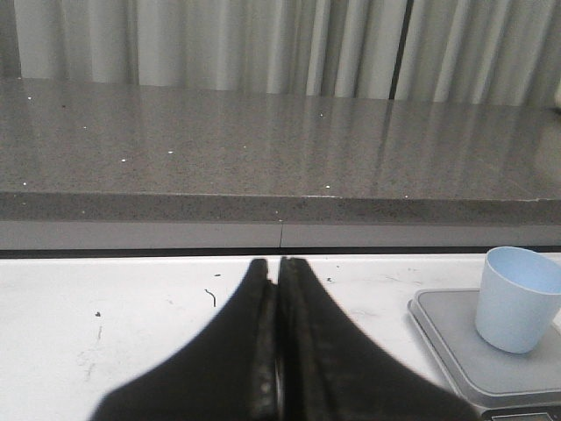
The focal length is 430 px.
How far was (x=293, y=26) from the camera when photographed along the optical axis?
112.3 centimetres

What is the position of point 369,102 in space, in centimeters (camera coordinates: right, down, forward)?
(24.1, -24.2, 117.5)

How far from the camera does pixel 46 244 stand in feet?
1.86

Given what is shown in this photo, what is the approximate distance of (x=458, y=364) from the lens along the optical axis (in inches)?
15.93

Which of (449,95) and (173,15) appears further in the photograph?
(449,95)

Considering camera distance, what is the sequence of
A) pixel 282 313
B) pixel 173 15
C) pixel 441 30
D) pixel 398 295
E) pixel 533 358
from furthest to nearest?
1. pixel 441 30
2. pixel 173 15
3. pixel 398 295
4. pixel 533 358
5. pixel 282 313

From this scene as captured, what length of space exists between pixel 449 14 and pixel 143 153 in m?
0.92

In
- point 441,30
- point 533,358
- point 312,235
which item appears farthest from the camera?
point 441,30

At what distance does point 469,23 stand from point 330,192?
0.85m

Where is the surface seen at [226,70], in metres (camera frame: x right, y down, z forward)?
(-0.145, -0.319, 1.140)

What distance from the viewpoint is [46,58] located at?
1089 millimetres

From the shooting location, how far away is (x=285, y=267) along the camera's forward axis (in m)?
0.12

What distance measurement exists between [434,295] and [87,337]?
0.38 m

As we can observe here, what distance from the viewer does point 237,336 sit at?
0.08 metres

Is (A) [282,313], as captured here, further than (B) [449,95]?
No

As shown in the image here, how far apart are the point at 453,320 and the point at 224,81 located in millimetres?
879

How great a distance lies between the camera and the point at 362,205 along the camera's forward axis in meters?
0.60

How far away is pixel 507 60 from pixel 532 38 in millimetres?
82

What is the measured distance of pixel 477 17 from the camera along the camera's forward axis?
1.18 meters

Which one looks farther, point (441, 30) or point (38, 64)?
point (441, 30)

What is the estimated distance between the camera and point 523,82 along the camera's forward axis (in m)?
1.26

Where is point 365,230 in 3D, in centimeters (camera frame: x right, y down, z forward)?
(12.1, 5.7, 62.3)

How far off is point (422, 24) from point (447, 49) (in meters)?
0.10
